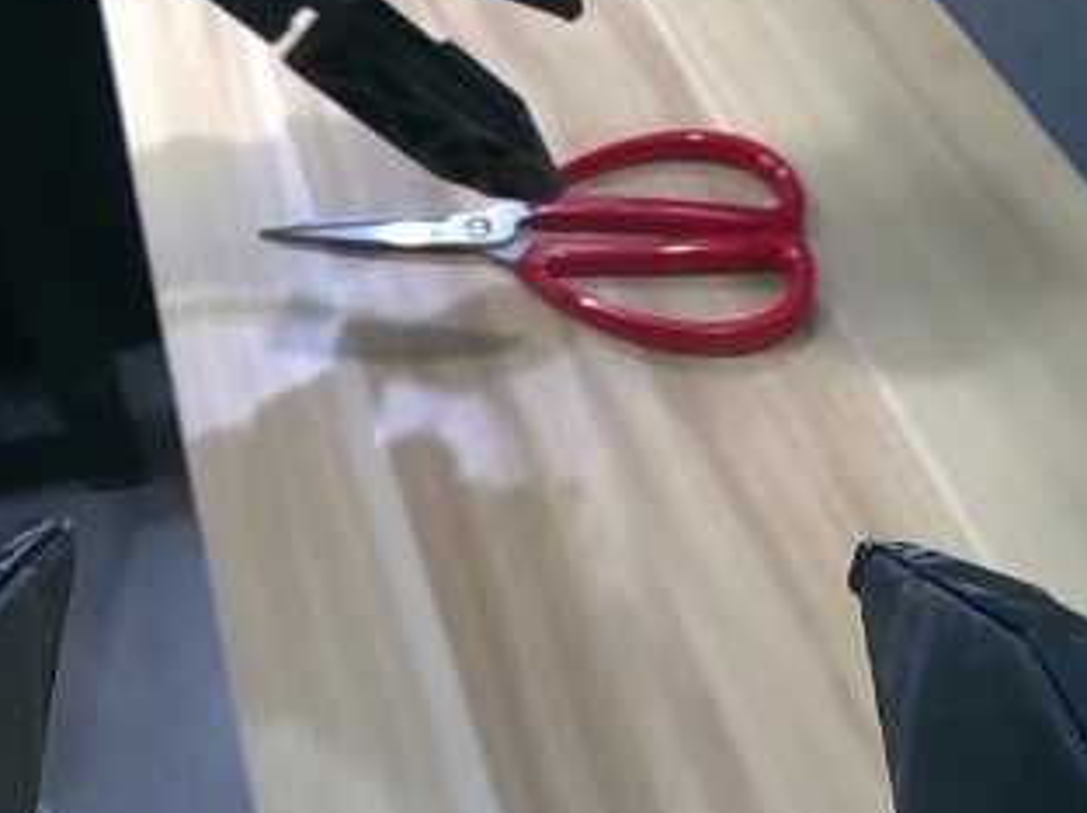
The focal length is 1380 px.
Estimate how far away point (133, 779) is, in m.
1.019
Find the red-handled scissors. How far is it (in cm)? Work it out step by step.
Position in the image: (602, 234)
Endpoints: (279, 241), (803, 241)
Span in the image = 803 - 279 = 524 px
Physical span ≈ 15.9 cm
Depth = focal length · physical span / span in the image = 1380 · 15.9 / 524 = 41.9 cm
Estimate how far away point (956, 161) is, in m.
0.446
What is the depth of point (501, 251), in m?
0.424
